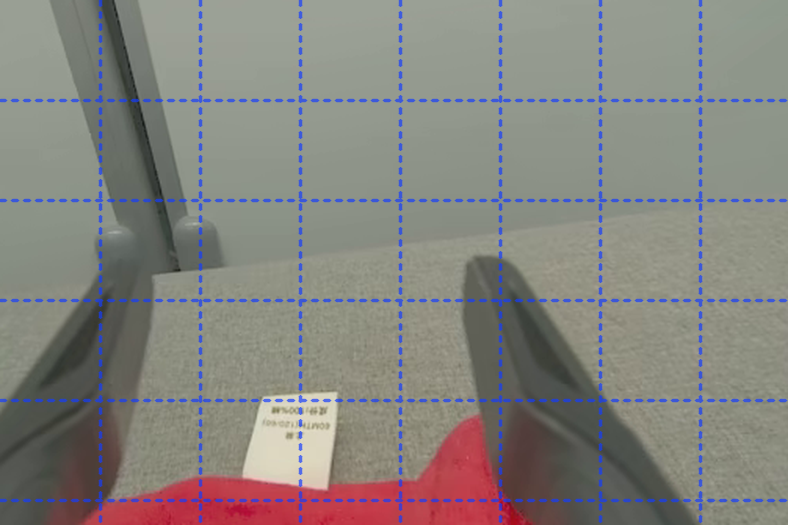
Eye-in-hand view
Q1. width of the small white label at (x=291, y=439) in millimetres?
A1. Just about 25 mm.

